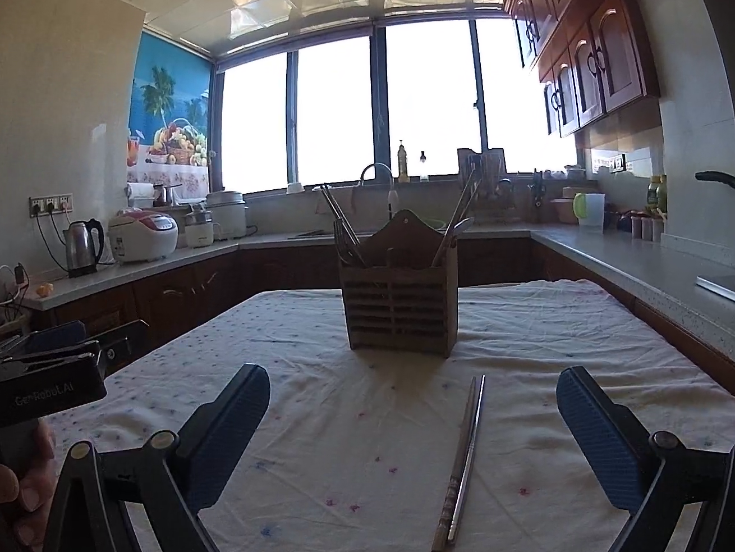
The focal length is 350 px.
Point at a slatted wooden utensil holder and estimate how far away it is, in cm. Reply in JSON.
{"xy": [402, 305], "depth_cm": 43.7}
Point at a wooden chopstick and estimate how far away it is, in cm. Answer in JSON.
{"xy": [439, 543], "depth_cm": 15.5}
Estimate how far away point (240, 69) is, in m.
2.180
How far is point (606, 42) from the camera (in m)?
0.914
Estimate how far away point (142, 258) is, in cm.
111.8
